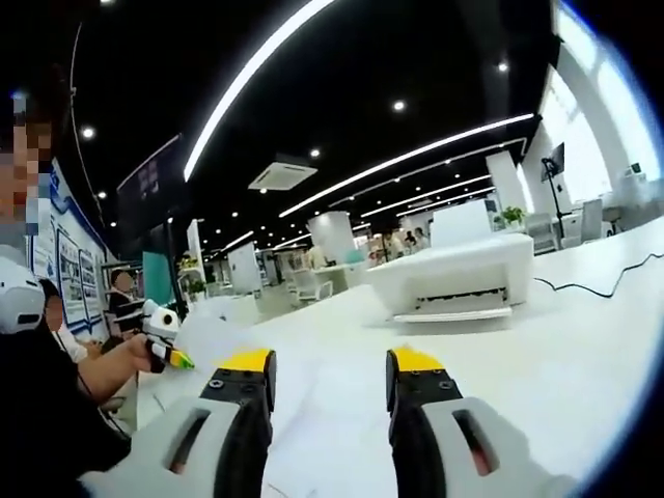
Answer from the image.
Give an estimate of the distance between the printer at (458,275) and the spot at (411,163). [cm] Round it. Around 486 cm, point to point.
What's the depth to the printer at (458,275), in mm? Somewhere near 430 mm.
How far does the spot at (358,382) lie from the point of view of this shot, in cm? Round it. Looks like 29 cm.
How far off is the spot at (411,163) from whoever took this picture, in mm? I'd estimate 4521 mm.
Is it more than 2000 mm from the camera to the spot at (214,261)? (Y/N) Y
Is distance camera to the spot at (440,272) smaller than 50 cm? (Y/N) Y
